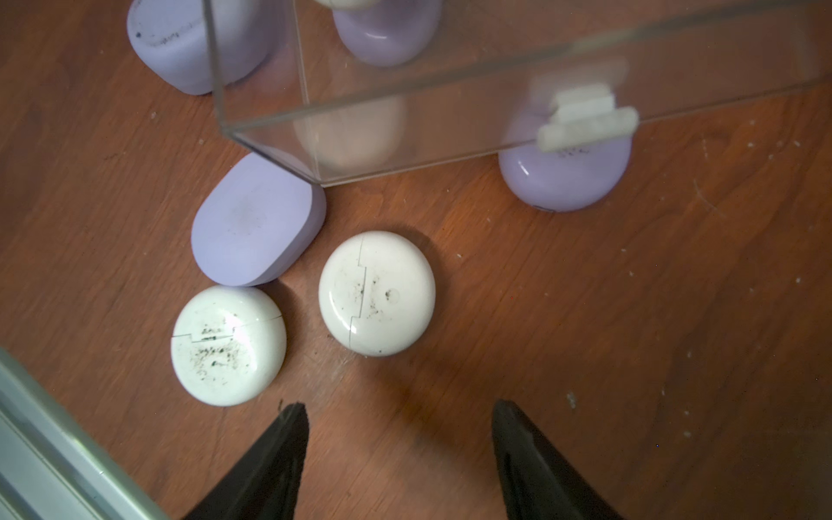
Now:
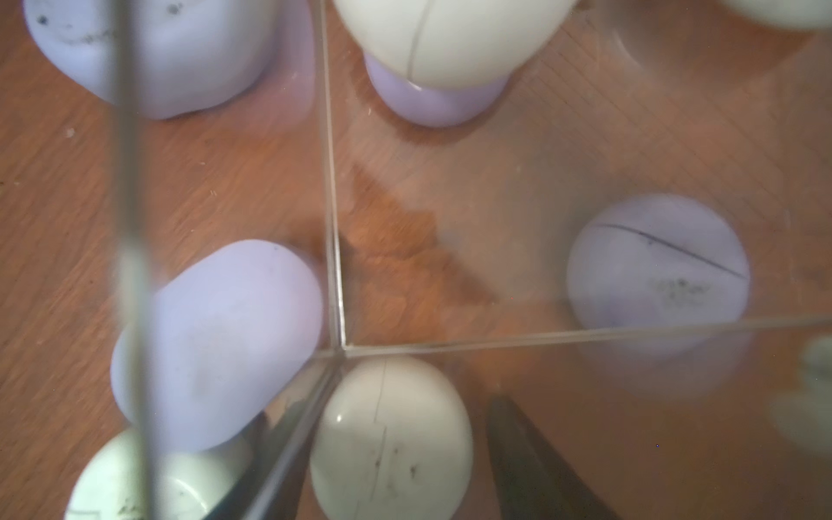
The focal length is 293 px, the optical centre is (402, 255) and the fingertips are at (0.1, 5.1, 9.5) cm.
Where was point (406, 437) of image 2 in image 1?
[380, 272]
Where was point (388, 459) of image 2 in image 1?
[369, 288]
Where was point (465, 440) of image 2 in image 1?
[428, 280]
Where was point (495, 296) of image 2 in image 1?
[450, 184]
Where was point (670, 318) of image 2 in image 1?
[570, 169]
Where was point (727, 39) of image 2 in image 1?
out of view
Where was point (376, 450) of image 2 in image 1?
[360, 282]
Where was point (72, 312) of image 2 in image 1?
[163, 231]
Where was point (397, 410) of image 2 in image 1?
[373, 257]
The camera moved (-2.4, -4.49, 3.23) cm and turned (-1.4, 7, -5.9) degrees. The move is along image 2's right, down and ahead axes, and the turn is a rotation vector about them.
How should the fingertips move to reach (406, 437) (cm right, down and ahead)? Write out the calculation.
Same point in image 1: (380, 272)
Lens distortion: small
Without the rotation = (380, 272) rotated by (1.4, -7, 5.9) degrees = (342, 261)
Parallax in y = 261 - 437 = -176 px
Pixels from centre = 261 - 255 = 6 px
Depth = (focal length * move down - pixels from centre * move ahead) / parallax = (293 * (-4.49) - 6 * 3.23) / (-176) = (-1315.57 - 19.38) / (-176) = -1334.95 / (-176) = 7.6 cm
Right of the camera: about 0.1 cm
Down from the camera: about 4.4 cm
Offset = (right, down, depth) - fingertips = (0.1, 4.4, 7.6) - (0.1, 5.1, 9.5) = (0.0, -0.7, -1.9) cm
Between the fingers? maybe
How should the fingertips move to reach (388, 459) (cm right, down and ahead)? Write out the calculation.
Same point in image 1: (369, 288)
Lens distortion: small
Without the rotation = (369, 288) rotated by (1.4, -7, 5.9) degrees = (329, 276)
Parallax in y = 276 - 459 = -183 px
Pixels from centre = 276 - 255 = 21 px
Depth = (focal length * move down - pixels from centre * move ahead) / parallax = (293 * (-4.49) - 21 * 3.23) / (-183) = (-1315.57 - 67.83) / (-183) = -1383.4 / (-183) = 7.6 cm
Right of the camera: about -0.4 cm
Down from the camera: about 5.0 cm
Offset = (right, down, depth) - fingertips = (-0.4, 5.0, 7.6) - (0.1, 5.1, 9.5) = (-0.5, -0.1, -1.9) cm
Between the fingers? yes
